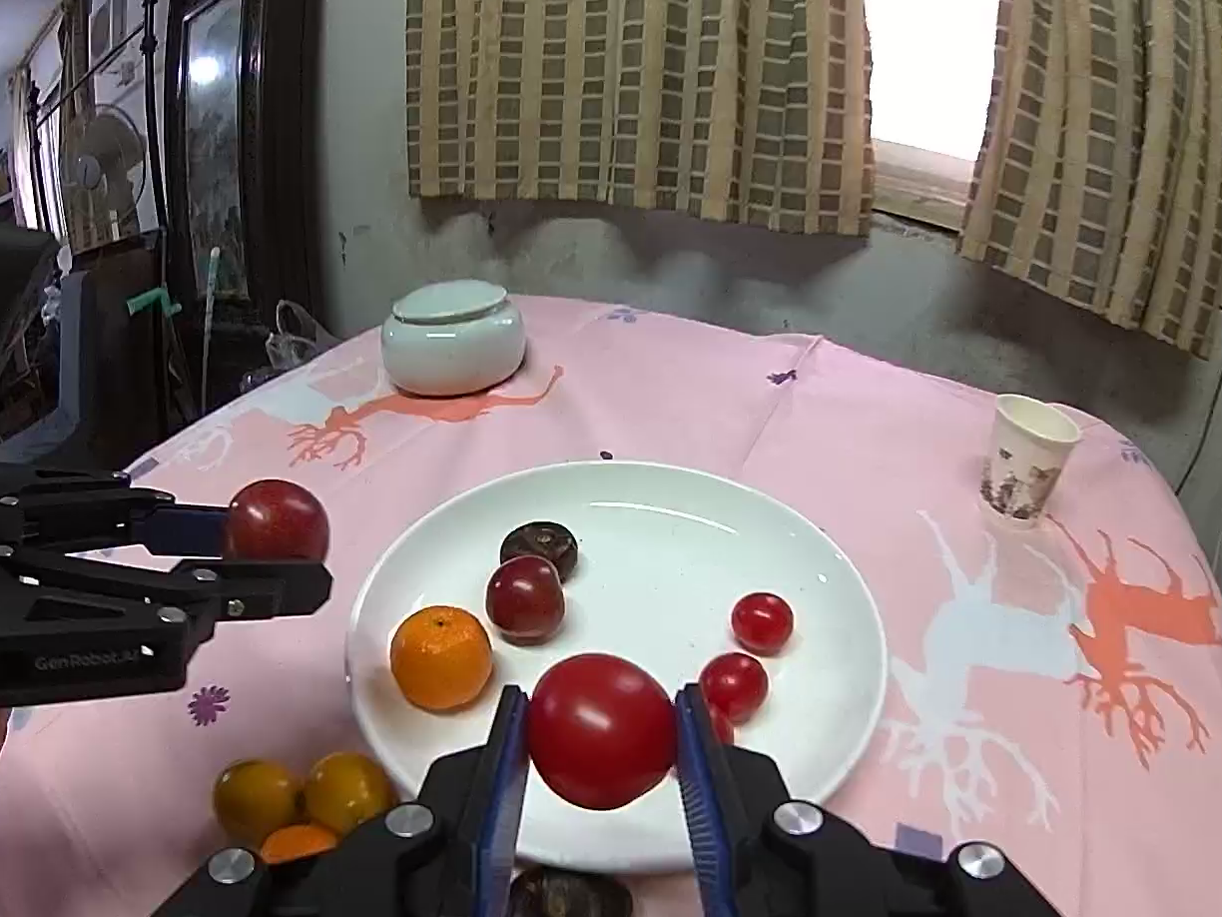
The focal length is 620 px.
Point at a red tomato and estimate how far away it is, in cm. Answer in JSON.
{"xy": [602, 726], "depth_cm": 10.8}
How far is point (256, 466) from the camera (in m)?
0.437
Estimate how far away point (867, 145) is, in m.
0.766
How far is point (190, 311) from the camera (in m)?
1.376
